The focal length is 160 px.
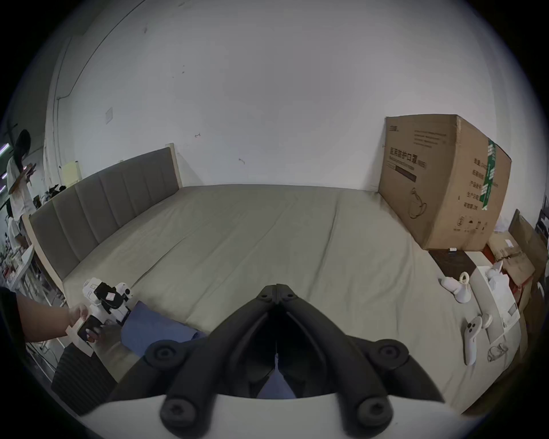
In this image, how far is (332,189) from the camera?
0.956 m

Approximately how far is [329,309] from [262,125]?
1000mm

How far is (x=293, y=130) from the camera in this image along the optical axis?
88.2 cm

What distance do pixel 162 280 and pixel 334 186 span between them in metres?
1.026

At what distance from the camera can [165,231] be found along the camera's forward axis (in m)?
0.612

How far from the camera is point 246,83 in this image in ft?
2.525

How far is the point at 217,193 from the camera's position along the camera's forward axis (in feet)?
3.229

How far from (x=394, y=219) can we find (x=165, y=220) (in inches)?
43.21

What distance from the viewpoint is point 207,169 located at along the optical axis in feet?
3.678

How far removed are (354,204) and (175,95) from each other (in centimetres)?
145.7

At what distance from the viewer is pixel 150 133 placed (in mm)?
1031

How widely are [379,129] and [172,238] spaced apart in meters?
1.230

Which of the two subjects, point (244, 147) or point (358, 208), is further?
point (244, 147)

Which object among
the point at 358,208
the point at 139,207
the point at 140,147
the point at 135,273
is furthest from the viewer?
the point at 140,147

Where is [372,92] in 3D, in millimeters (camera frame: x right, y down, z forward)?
(577, -754, 645)

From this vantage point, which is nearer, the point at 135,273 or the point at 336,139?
the point at 135,273

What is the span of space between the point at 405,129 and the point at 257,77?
879 millimetres

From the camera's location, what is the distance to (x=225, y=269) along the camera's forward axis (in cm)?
42.7

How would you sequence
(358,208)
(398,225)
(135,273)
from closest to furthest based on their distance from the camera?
(135,273), (398,225), (358,208)

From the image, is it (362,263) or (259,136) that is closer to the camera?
(362,263)

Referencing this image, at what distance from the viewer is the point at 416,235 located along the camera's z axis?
1.602ft

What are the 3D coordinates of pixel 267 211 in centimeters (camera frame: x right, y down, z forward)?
(-3.2, -3.6, 71.9)

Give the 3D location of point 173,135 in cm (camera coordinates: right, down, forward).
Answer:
(-80.4, -67.3, 101.8)
